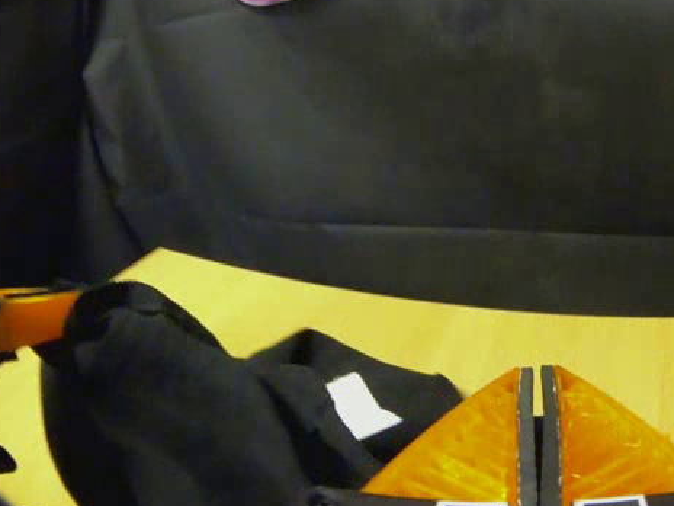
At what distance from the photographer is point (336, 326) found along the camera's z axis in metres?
0.447

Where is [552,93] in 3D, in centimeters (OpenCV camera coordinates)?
(21.5, -18.9, 43.1)

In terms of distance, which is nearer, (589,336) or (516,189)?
(589,336)

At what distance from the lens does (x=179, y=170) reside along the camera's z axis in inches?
32.38

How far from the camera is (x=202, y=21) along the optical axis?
24.61 inches

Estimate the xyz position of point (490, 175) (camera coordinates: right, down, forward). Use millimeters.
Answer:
(175, -102, 523)

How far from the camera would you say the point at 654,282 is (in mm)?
483

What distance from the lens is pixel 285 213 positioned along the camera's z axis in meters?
0.729

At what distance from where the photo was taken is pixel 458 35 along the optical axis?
0.453 meters

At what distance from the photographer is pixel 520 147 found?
0.485 metres

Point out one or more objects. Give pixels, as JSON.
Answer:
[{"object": "garment", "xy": [173, 444]}, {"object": "label", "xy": [358, 406]}]

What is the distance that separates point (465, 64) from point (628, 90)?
17.9 cm

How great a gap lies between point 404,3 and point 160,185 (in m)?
0.604

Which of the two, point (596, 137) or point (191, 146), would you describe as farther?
point (191, 146)

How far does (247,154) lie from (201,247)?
0.286 meters

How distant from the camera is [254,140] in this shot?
683 mm

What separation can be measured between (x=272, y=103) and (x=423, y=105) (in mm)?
225

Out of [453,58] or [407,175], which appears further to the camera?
[407,175]
